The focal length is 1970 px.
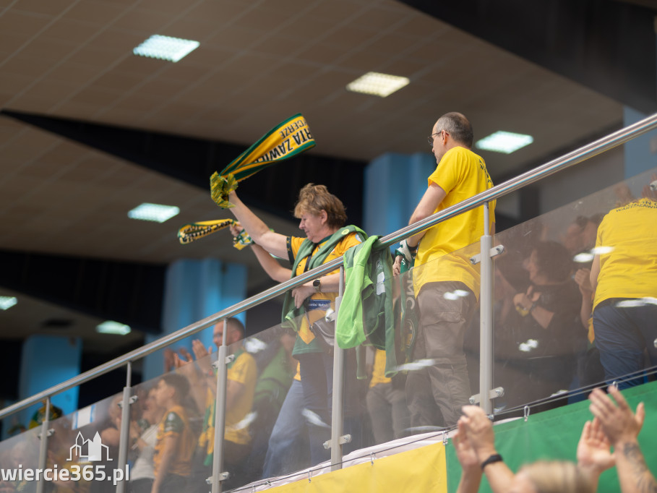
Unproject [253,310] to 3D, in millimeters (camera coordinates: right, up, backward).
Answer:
(-478, -407, -12520)

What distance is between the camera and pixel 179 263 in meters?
34.5

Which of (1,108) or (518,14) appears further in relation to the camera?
(1,108)

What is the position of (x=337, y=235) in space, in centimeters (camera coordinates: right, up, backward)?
(5, 6, -1088)

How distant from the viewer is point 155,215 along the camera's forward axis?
3086 cm

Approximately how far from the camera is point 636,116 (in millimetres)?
19761

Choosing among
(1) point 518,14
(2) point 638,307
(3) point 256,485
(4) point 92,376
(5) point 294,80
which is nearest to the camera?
(2) point 638,307

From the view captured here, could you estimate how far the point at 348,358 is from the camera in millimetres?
9619

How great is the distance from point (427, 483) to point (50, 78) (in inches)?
587

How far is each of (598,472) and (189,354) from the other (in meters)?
8.56

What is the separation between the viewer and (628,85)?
63.3ft

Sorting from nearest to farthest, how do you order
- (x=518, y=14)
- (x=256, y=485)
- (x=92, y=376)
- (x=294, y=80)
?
1. (x=256, y=485)
2. (x=92, y=376)
3. (x=518, y=14)
4. (x=294, y=80)

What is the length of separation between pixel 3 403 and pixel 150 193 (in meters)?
18.9

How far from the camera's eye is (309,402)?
33.0 feet

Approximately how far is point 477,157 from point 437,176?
0.43 m

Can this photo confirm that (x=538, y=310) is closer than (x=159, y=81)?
Yes

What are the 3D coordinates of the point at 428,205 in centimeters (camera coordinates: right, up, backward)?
(48, 19, -938)

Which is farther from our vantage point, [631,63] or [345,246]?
[631,63]

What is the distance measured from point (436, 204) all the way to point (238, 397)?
2.28 metres

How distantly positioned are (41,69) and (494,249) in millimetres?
14691

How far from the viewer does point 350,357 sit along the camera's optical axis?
960 centimetres

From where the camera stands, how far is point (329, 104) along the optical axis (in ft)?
79.0

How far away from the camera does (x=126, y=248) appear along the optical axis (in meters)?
34.1
